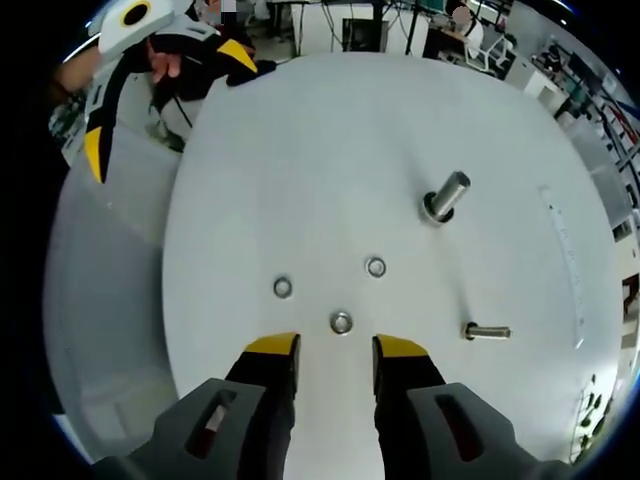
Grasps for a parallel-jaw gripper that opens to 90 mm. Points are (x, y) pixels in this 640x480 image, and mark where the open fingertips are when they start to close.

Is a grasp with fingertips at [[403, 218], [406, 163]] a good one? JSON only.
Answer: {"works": false, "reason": "misses"}

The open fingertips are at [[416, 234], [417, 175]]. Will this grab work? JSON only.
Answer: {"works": false, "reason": "misses"}

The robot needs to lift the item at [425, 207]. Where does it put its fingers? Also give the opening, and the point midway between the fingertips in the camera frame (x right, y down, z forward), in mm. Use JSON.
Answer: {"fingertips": [[429, 185], [461, 213]], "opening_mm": 38, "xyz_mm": [104, -40, 164]}

